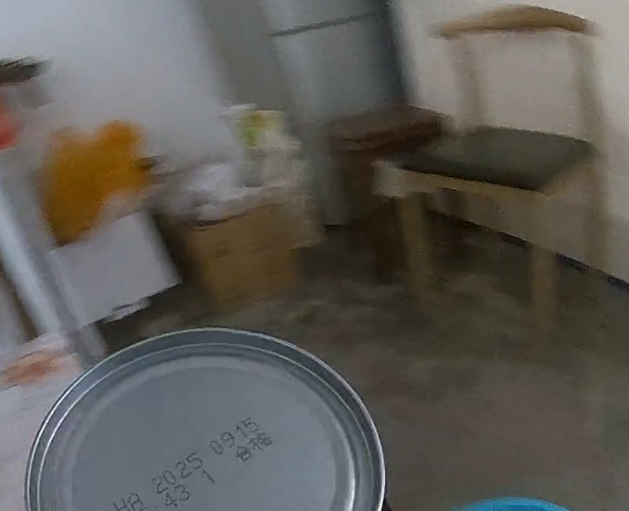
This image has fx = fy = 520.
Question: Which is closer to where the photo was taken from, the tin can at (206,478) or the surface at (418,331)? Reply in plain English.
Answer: the tin can at (206,478)

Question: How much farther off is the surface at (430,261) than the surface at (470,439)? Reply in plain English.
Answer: 0.68 m, approximately.

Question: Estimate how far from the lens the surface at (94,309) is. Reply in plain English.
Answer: Estimated at 1.59 m.

